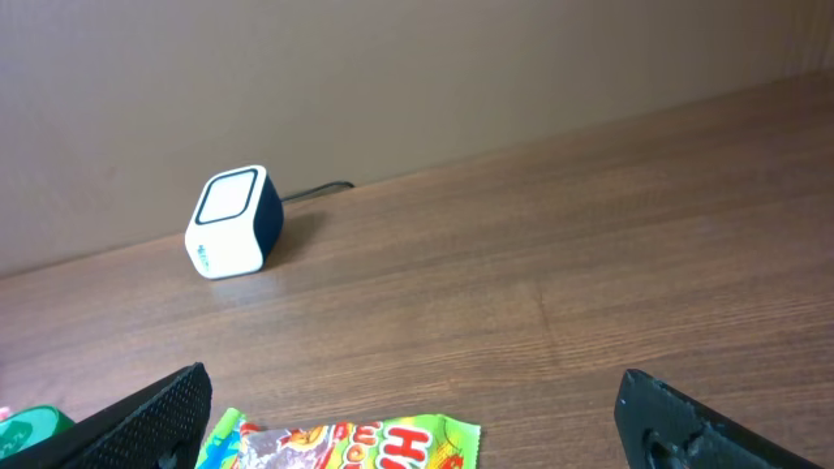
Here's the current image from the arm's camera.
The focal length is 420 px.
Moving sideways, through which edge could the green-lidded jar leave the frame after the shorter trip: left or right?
left
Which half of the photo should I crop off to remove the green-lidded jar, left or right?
left
